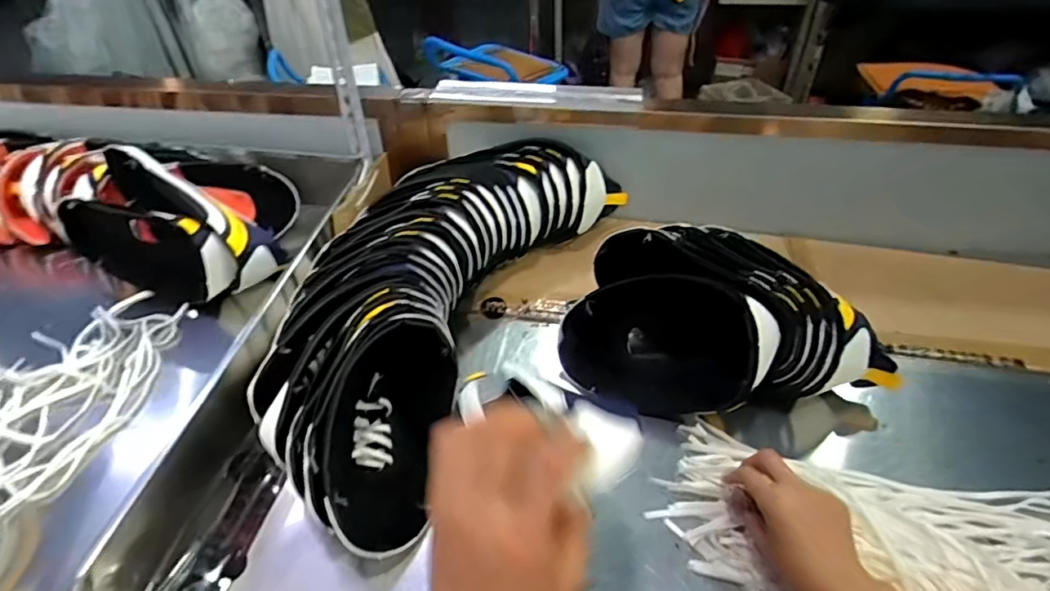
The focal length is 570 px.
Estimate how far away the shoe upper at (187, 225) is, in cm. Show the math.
Edges: (102, 151), (284, 266)
Physical size: about 27.8 cm
Size in pixels = sqrt((284 - 102)^2 + (266 - 151)^2) = 215 px
Distance = focal length * physical size / size in pixels = 570 * 27.8 / 215 = 73.7 cm
